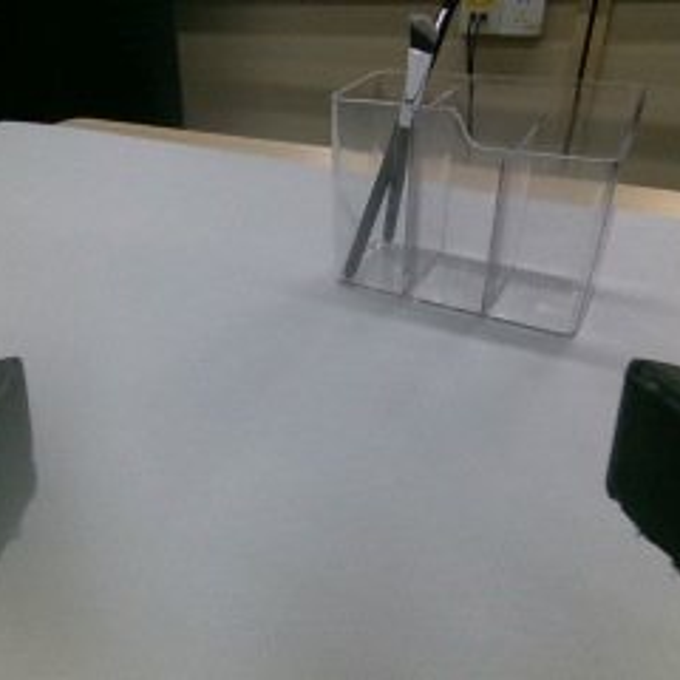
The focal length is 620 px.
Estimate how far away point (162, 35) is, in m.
1.371
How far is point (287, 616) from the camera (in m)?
0.184
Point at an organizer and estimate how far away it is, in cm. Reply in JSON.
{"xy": [534, 245], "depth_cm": 27.0}
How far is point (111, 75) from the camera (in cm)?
127.5
